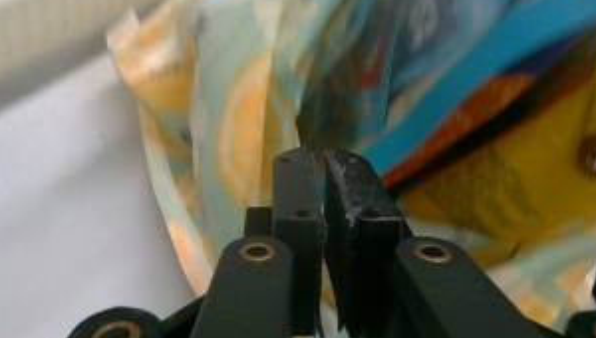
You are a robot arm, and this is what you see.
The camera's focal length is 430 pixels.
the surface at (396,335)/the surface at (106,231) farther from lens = surface at (106,231)
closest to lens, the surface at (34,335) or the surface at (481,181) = surface at (34,335)
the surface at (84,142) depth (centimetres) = 15.8
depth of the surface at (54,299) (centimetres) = 13.0
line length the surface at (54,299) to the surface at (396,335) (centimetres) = 10.9
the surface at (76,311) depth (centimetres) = 13.1
